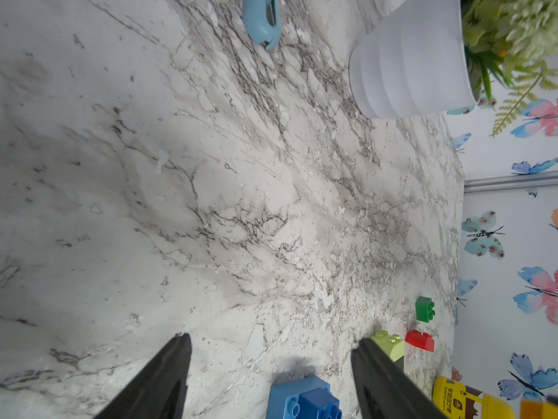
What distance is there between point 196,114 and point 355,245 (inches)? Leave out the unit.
9.4

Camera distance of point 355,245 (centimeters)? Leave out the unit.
30.8

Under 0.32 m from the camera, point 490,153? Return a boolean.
false

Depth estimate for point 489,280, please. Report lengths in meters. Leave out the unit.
0.705

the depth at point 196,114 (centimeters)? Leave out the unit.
16.5

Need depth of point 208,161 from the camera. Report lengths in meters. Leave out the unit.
0.169

